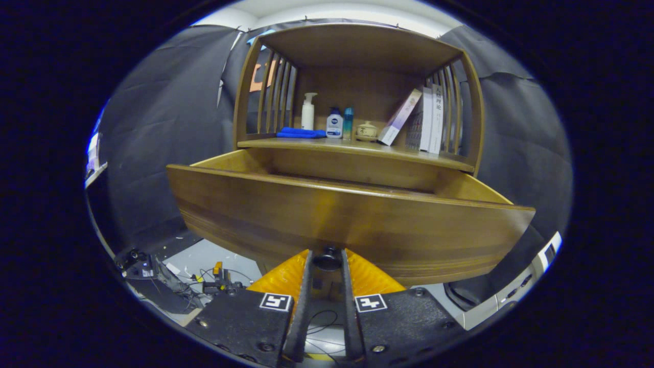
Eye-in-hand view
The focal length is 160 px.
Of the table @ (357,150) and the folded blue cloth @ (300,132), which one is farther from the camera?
The folded blue cloth sits farther back.
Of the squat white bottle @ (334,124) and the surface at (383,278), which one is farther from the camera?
The squat white bottle @ (334,124) sits farther back.
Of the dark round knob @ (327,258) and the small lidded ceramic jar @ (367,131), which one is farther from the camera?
The small lidded ceramic jar sits farther back.
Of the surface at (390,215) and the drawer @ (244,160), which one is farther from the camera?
The drawer @ (244,160) sits farther back.
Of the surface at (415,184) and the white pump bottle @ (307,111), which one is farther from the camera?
The white pump bottle @ (307,111) sits farther back.
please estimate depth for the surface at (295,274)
Its depth is about 97 millimeters.
